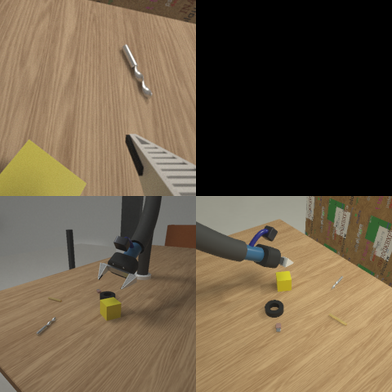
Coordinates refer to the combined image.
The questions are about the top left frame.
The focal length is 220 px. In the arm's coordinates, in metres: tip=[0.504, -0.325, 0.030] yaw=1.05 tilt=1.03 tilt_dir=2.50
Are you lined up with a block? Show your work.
Block: pixel (32, 187)
Where the gripper would land if lowered vertically: (33, 174)
Gap right in the image ≈ 0.000 m
Gap up in the image ≈ -0.007 m
Image right, in the arm's axes = (cos(yaw), sin(yaw)) = (cos(1.05), sin(1.05)) = (0.498, 0.867)
Image up, in the arm's axes = (-sin(yaw), cos(yaw)) = (-0.867, 0.498)
Move = gap right × image right + gap up × image up = 0.000 × (0.498, 0.867) + (-0.007) × (-0.867, 0.498) = (0.006, -0.003) m
Goal = tip + move = (0.504, -0.325) + (0.006, -0.003) = (0.510, -0.328) m
Length of the move = √(0.006² + (-0.003)²) = 0.007 m
Lined up (within 0.02 m)? 0.007 < 0.02, so yes
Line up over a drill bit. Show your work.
Drill bit: pixel (136, 71)
Where the gripper would land if lowered vertically: (33, 174)
Gap right in the image ≈ 0.121 m
Gap up in the image ≈ 0.139 m
Image right, in the arm's axes = (cos(yaw), sin(yaw)) = (cos(1.05), sin(1.05)) = (0.498, 0.867)
Image up, in the arm's axes = (-sin(yaw), cos(yaw)) = (-0.867, 0.498)
Move = gap right × image right + gap up × image up = 0.121 × (0.498, 0.867) + 0.139 × (-0.867, 0.498) = (-0.060, 0.174) m
Goal = tip + move = (0.504, -0.325) + (-0.060, 0.174) = (0.444, -0.151) m
Length of the move = √((-0.060)² + 0.174²) = 0.184 m
Lined up before the move (within 0.02 m)? 0.184 ≥ 0.02, so no
